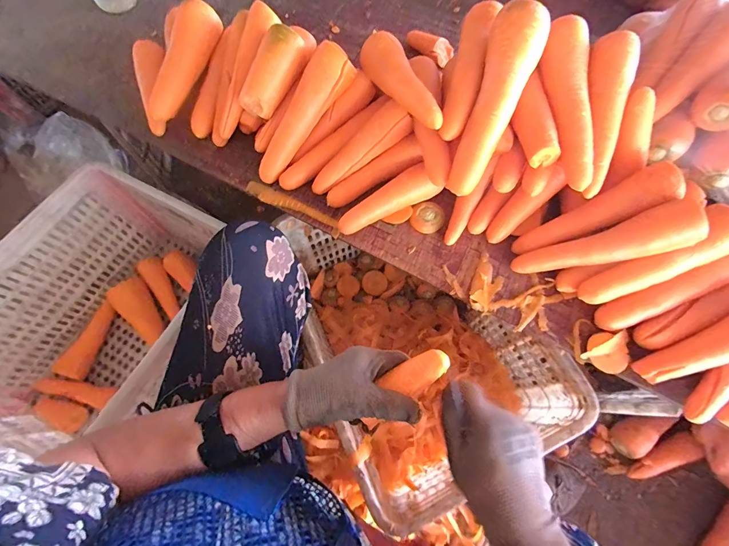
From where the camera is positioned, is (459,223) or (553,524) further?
(459,223)

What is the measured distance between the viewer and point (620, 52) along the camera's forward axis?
39.6 cm

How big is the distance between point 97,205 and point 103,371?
371 millimetres

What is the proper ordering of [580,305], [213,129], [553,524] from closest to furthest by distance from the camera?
1. [553,524]
2. [580,305]
3. [213,129]

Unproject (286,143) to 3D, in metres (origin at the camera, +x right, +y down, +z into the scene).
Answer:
(-0.118, -0.198, 0.503)

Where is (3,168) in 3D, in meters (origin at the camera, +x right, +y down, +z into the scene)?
(-0.988, -0.288, 0.905)

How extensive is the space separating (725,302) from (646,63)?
342 mm

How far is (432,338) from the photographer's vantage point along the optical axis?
71.8 cm

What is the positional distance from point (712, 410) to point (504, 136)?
0.417m

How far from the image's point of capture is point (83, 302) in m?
0.730

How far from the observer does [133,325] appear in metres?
0.767

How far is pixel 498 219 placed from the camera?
489 millimetres

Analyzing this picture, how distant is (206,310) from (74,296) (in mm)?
546

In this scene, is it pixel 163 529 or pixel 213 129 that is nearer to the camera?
pixel 163 529

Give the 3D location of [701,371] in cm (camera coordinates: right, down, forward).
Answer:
(41.1, 12.0, 40.2)

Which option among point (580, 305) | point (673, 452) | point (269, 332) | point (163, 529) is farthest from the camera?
point (673, 452)

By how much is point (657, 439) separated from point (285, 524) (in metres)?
0.791

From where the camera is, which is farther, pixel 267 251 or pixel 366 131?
pixel 366 131

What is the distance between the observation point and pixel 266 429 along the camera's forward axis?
0.327 metres

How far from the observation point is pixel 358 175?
19.78 inches

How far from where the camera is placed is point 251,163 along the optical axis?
0.540m

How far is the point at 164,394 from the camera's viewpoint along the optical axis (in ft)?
1.234

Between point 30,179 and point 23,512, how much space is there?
110.7 cm
